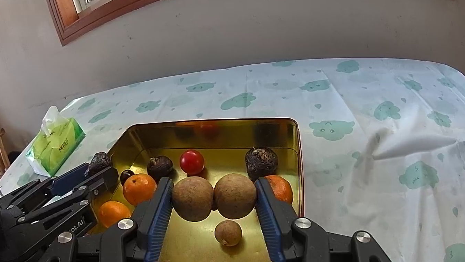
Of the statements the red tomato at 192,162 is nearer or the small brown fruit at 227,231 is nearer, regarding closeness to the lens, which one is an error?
the red tomato is nearer
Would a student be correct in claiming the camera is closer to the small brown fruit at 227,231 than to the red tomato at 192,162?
yes
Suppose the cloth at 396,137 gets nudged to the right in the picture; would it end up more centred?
no
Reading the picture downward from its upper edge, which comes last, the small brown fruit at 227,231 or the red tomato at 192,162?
the small brown fruit
